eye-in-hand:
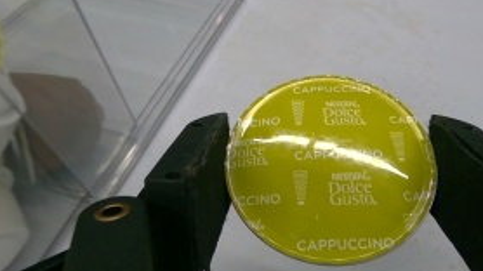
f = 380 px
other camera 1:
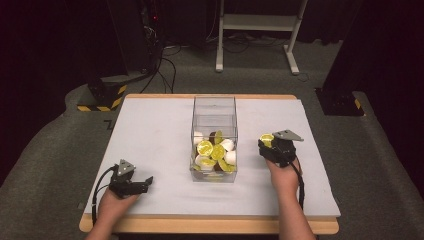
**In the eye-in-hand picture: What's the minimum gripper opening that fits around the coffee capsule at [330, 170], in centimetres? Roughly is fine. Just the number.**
5

